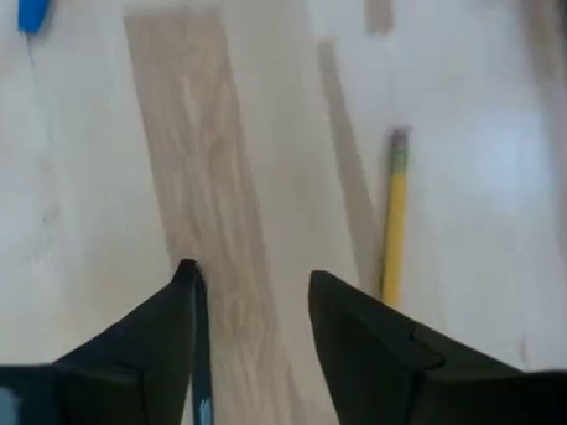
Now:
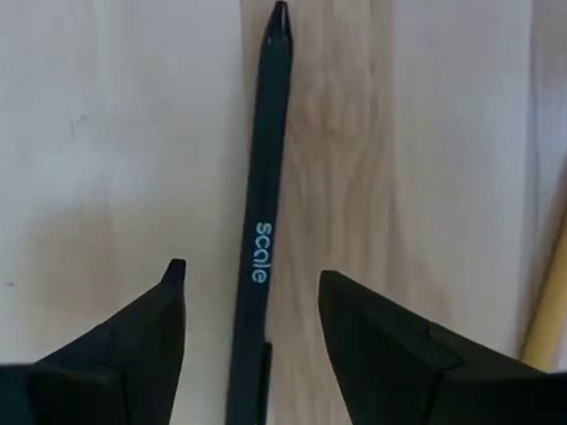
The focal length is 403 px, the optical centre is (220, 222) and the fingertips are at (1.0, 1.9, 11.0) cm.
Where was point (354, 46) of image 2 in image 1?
[246, 279]
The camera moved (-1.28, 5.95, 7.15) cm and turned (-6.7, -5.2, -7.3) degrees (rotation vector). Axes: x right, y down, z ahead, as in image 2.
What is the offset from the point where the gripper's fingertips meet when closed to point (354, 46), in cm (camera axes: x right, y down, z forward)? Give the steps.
Same point in image 1: (246, 279)
Lens distortion: small
Corrected for the turn = (246, 279) rotated by (6.7, 5.2, 7.3) degrees = (278, 237)
Disparity in y = 237 - 46 = 191 px
Pixels from centre = 237 - 222 = 15 px
Depth = (focal length × move down - pixels from centre × move ahead) / disparity = (403 × 5.95 - 15 × 7.15) / 191 = (2397.85 - 107.25) / 191 = 2290.6 / 191 = 12.0 cm
Right of the camera = (x - centre x) × depth / focal length = (354 - 220) × 12.0 / 403 = 4.0 cm
Down from the camera = (y - centre y) × depth / focal length = (46 - 222) × 12.0 / 403 = -5.2 cm
From the fingertips = (right, down, depth) - fingertips = (4.0, -5.2, 12.0) - (1.0, 1.9, 11.0) = (3.0, -7.1, 1.0) cm
Would the fingertips close on that exact spot? no
